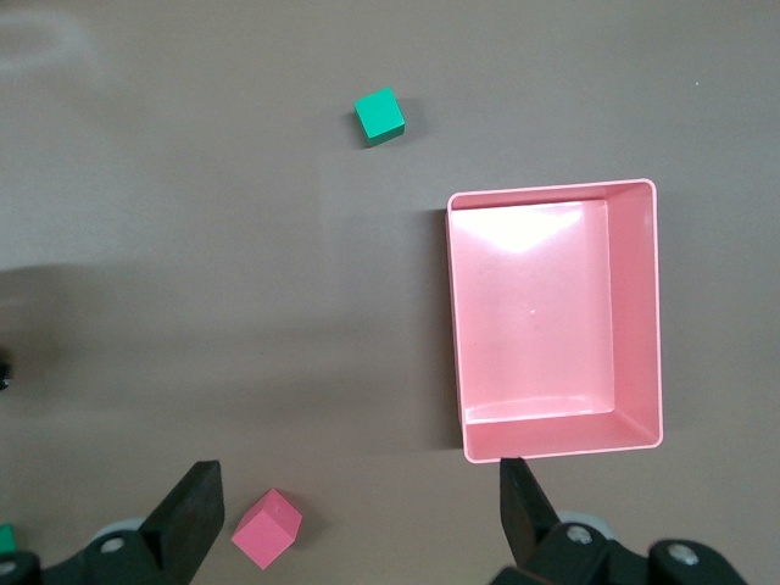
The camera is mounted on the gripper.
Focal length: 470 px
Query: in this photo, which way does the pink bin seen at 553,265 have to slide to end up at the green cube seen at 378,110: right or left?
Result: Left.
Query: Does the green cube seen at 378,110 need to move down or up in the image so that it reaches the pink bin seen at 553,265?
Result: Down.
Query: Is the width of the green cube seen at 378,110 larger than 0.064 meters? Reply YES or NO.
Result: NO.
